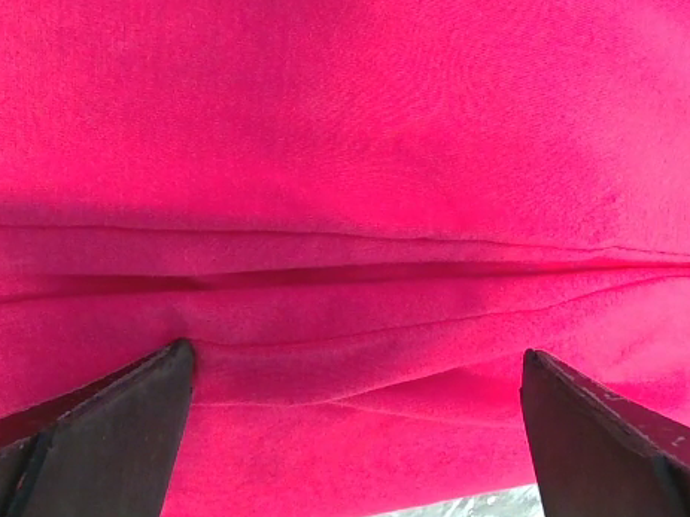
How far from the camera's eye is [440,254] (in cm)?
16.9

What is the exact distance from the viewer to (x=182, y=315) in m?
0.146

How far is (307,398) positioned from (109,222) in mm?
71

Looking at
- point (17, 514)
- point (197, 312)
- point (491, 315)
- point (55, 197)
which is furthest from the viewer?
point (491, 315)

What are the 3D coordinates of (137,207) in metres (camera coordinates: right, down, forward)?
(-0.046, -0.011, 0.132)

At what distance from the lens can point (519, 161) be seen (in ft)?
0.549

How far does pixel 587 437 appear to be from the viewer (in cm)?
9.8

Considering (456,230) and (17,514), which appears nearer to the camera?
(17,514)

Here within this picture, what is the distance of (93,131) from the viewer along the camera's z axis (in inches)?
4.86

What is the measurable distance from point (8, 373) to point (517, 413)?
15.4 cm

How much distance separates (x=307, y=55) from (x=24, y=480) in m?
0.100

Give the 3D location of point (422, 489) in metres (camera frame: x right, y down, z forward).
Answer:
(0.028, 0.083, 0.203)

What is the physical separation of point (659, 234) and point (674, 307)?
35 mm

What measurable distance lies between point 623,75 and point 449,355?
0.325ft

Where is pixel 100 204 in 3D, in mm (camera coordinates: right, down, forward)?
(-52, -11, 129)

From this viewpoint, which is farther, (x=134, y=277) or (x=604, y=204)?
(x=604, y=204)

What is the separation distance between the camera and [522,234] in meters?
0.173

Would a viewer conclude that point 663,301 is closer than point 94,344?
No

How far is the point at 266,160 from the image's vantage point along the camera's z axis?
141 mm

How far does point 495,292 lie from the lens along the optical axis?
17.9cm

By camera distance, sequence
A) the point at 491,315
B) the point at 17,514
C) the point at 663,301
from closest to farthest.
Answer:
the point at 17,514 < the point at 491,315 < the point at 663,301

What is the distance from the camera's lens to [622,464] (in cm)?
8.4

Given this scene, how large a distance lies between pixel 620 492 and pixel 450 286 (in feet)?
0.307
